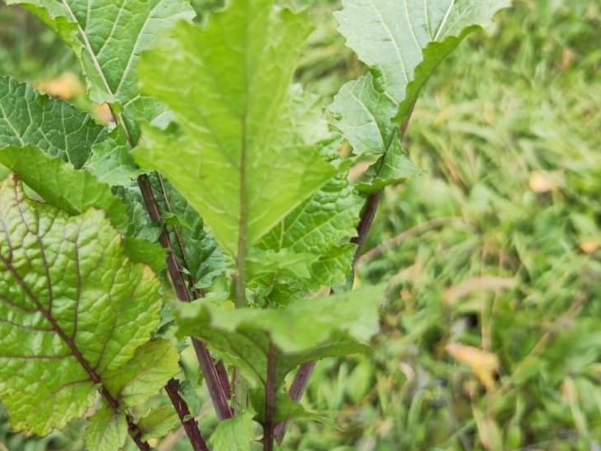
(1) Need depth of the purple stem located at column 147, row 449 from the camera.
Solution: 29.4 cm
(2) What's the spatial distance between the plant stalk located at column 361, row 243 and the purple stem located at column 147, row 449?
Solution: 10.6 cm
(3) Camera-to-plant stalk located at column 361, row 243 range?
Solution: 31.6 cm
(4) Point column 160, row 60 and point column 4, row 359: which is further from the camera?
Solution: Point column 4, row 359
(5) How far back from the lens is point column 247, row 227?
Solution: 24.0 cm
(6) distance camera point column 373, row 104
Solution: 30.2 cm
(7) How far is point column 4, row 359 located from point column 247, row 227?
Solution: 9.0 cm
